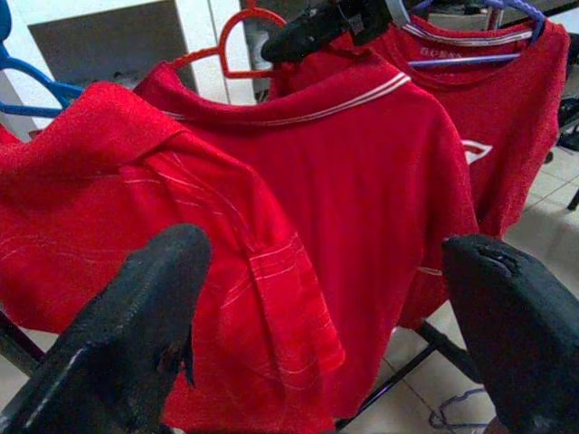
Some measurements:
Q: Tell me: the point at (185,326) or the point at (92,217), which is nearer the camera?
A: The point at (185,326)
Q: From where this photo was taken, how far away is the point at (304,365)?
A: 287 mm
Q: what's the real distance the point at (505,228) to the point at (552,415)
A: 529 mm
